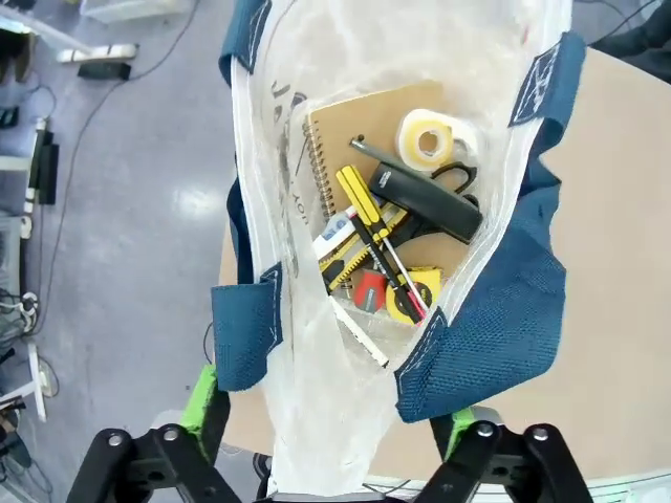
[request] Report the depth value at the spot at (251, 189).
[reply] about 11.6 centimeters
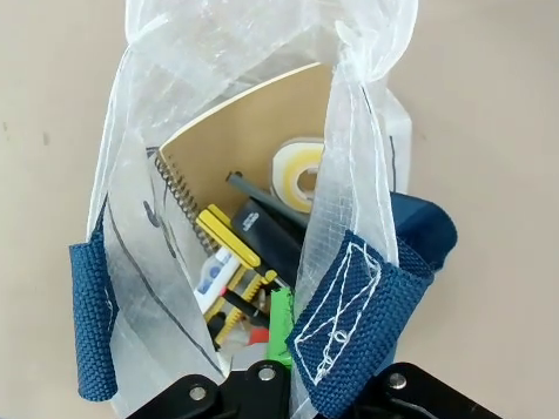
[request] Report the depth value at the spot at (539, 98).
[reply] about 31.4 centimeters
